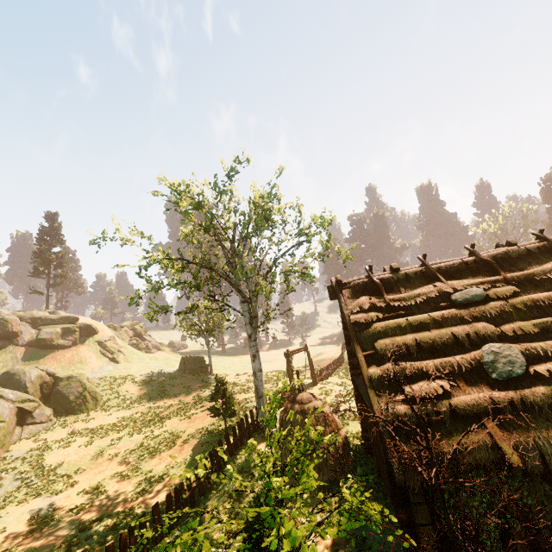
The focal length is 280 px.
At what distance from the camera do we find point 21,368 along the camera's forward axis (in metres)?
25.3

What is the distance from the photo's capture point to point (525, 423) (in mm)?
5668

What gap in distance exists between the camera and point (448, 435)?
19.1 ft

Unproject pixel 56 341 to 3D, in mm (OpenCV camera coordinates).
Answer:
(-26991, 8007, 33938)

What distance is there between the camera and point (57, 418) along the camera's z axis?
24.5 m

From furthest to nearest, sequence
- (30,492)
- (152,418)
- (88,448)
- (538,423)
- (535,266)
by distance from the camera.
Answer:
1. (152,418)
2. (88,448)
3. (30,492)
4. (535,266)
5. (538,423)

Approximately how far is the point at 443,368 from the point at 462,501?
266cm

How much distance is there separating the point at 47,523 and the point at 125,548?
7.09m

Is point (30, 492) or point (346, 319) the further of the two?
point (30, 492)

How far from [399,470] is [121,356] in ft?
142

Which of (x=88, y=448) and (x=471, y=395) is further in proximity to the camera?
(x=88, y=448)

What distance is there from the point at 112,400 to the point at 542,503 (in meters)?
33.1

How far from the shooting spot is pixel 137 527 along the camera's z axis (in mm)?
10469

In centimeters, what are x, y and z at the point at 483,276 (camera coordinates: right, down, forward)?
(688, 1, 915)

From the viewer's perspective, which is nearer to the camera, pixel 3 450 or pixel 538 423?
pixel 538 423

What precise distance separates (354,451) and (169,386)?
82.8ft

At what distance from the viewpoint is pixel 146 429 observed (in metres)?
20.9

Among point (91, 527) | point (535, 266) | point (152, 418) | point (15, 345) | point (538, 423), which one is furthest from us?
point (15, 345)

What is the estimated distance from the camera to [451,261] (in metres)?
9.86

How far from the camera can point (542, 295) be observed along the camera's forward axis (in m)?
7.83

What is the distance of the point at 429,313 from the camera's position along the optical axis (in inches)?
329

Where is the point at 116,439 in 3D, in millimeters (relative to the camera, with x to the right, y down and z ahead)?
(-11234, 11538, 19484)

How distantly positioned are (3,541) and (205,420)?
1102cm
